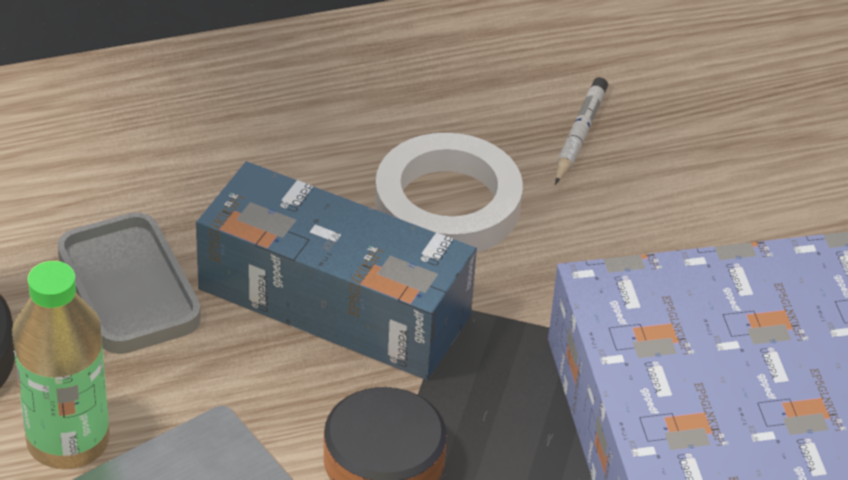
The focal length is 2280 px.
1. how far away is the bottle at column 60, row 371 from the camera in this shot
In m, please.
1.51
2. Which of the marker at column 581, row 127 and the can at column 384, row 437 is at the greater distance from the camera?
marker
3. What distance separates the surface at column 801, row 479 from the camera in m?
1.50
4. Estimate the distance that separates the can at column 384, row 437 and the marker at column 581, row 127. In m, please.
0.38
